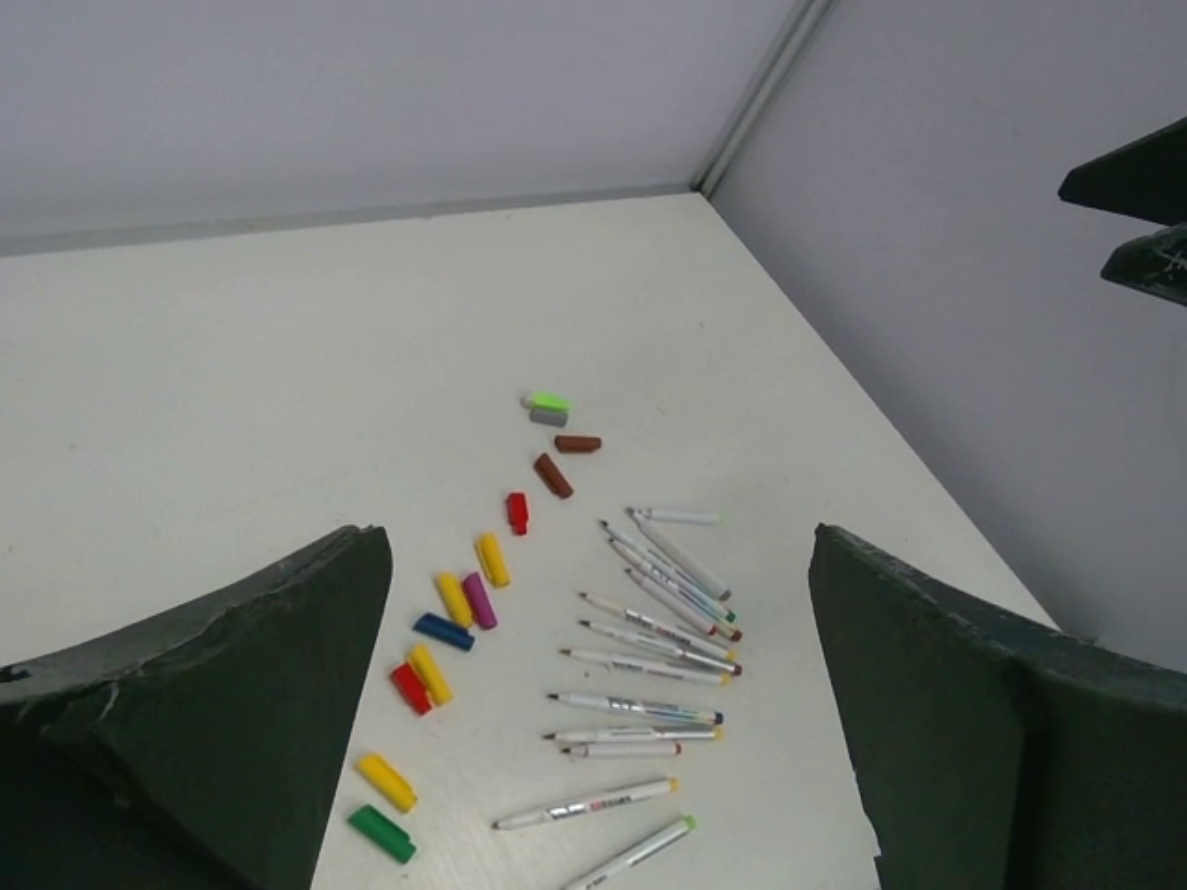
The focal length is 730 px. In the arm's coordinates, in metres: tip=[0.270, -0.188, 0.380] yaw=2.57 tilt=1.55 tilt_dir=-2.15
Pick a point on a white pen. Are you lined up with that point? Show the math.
White pen: at (599, 801)
Spot straight below the gripper: (358, 846)
Error right in the picture ≈ 0.146 m
Error up in the picture ≈ 0.037 m
Picture right, in the arm's axes = (cos(yaw), sin(yaw)) = (cos(2.57), sin(2.57)) = (-0.841, 0.541)
Picture up, in the arm's axes = (-sin(yaw), cos(yaw)) = (-0.541, -0.841)
Move = error right × picture right + error up × picture up = 0.146 × (-0.841, 0.541) + 0.037 × (-0.541, -0.841) = (-0.143, 0.048) m
Target = tip + move = (0.270, -0.188) + (-0.143, 0.048) = (0.127, -0.140) m
Length of the move = √((-0.143)² + 0.048²) = 0.151 m
Lined up (within 0.02 m)? 0.151 ≥ 0.02, so no
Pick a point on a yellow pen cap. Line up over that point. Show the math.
Yellow pen cap: at (455, 601)
Spot straight below the gripper: (358, 846)
Error right in the picture ≈ 0.032 m
Error up in the picture ≈ 0.155 m
Picture right, in the arm's axes = (cos(yaw), sin(yaw)) = (cos(2.57), sin(2.57)) = (-0.841, 0.541)
Picture up, in the arm's axes = (-sin(yaw), cos(yaw)) = (-0.541, -0.841)
Move = error right × picture right + error up × picture up = 0.032 × (-0.841, 0.541) + 0.155 × (-0.541, -0.841) = (-0.111, -0.113) m
Target = tip + move = (0.270, -0.188) + (-0.111, -0.113) = (0.159, -0.301) m
Length of the move = √((-0.111)² + (-0.113)²) = 0.158 m
Lined up before moving (within 0.02 m)? 0.158 ≥ 0.02, so no
